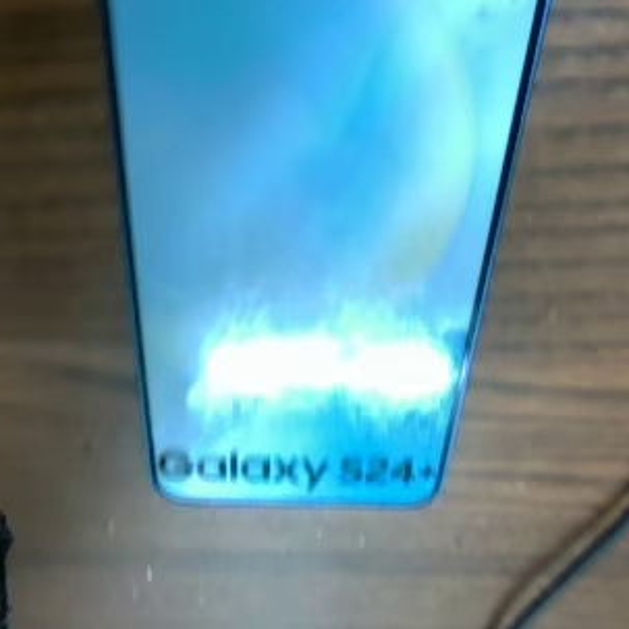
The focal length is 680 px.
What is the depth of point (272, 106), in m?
0.118
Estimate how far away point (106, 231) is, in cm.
14.2
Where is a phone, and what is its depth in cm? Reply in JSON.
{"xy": [320, 67], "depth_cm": 11.4}
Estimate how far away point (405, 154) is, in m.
0.124
